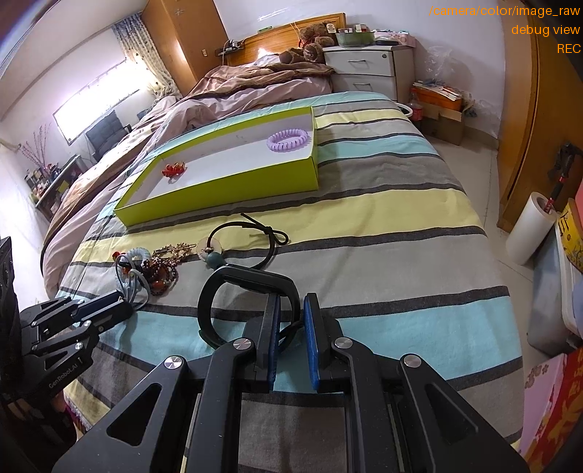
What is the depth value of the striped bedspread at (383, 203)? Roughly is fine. roughly 0.17 meters
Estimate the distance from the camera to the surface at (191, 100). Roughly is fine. roughly 0.72 meters
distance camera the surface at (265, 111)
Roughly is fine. roughly 0.39 meters
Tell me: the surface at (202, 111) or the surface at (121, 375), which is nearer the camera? the surface at (121, 375)
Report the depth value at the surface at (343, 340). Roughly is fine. roughly 0.08 meters
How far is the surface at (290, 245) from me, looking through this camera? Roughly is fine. roughly 0.17 meters
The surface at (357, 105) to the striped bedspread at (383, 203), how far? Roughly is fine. roughly 0.25 meters
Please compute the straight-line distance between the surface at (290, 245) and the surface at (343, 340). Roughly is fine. roughly 0.10 meters
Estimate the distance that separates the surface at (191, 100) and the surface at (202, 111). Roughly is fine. roughly 0.08 meters
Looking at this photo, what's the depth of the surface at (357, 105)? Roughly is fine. roughly 0.31 meters
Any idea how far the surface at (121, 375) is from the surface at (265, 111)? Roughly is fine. roughly 0.47 meters
